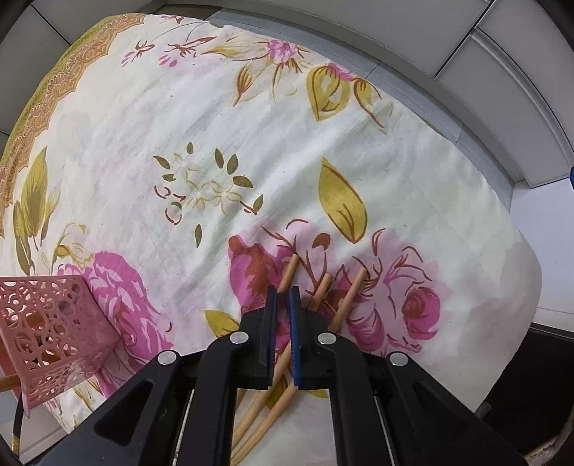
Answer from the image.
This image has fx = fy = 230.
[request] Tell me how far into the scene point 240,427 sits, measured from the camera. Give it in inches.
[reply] around 4.7 inches
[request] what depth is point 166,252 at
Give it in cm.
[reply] around 13.5 centimeters
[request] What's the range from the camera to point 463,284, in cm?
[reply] around 12.6 centimeters
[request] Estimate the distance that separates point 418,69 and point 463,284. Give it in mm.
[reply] around 556 millimeters
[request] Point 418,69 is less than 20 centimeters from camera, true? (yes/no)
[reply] no
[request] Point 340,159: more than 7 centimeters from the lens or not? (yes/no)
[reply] yes
